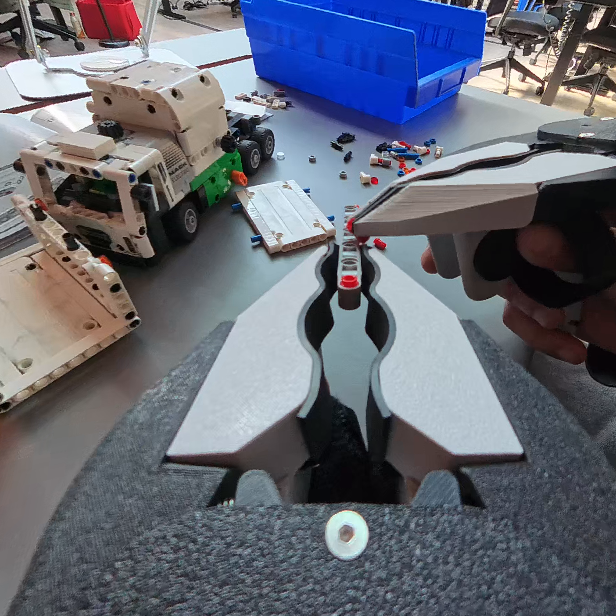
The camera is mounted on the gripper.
The camera sees the surface at (518, 27) at a depth of 233.5 centimetres.
From where the picture was taken, the surface at (304, 338) is about 9.2 centimetres away.
Relative to the camera, the surface at (206, 2) sits at a depth of 449.4 centimetres.
The segment joining the surface at (206, 2) and the surface at (173, 174) has a length of 582.6 centimetres.
